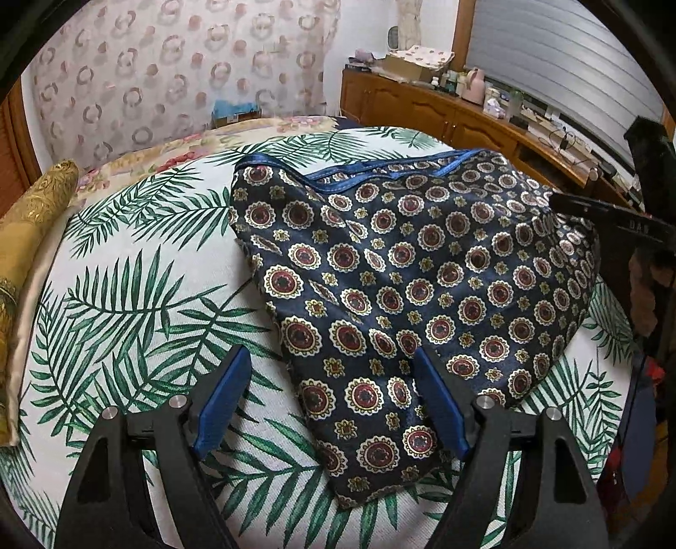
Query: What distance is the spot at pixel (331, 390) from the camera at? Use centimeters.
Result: It's roughly 9.3 cm from the lens.
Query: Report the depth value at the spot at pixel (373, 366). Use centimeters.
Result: About 10.3 cm.
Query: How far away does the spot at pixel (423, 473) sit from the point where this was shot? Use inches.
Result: The depth is 3.3 in.
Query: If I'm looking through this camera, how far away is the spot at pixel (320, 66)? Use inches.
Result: The depth is 56.9 in.
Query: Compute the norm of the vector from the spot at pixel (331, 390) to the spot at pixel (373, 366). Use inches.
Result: Roughly 0.8 in in a straight line.
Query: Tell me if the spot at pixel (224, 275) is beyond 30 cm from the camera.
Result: no
